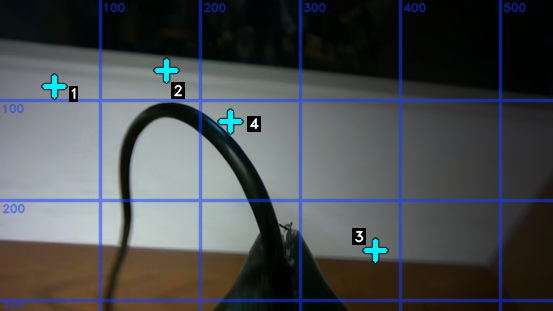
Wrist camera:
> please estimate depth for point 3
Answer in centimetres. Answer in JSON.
{"result_cm": 60.3}
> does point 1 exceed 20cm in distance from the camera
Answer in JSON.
{"result": true}
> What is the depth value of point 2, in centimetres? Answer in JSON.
{"result_cm": 41.6}
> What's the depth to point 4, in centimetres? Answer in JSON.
{"result_cm": 44.4}
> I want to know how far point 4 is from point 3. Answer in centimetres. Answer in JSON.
{"result_cm": 42.0}
